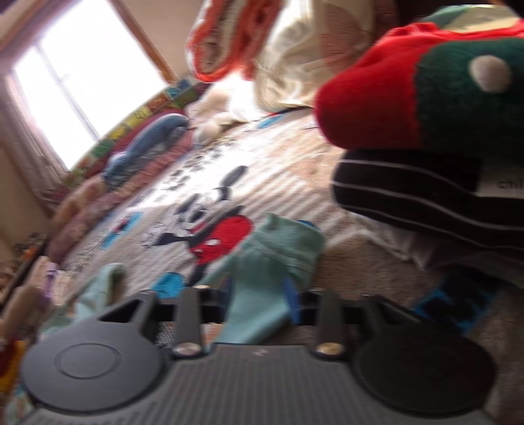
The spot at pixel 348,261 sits 155 mm from the camera.
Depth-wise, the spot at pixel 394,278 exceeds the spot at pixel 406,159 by 45 mm.
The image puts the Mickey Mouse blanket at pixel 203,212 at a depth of 371 mm.
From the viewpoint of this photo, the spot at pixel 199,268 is 255 mm away.
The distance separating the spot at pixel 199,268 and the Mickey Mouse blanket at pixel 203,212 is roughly 134 mm.
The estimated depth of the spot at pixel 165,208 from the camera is 512 mm.
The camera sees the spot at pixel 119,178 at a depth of 1156 mm.
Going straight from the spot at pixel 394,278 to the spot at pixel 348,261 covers 36 mm.
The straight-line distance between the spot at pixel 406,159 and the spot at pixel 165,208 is 506 mm.
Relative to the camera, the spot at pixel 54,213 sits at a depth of 1493 mm.
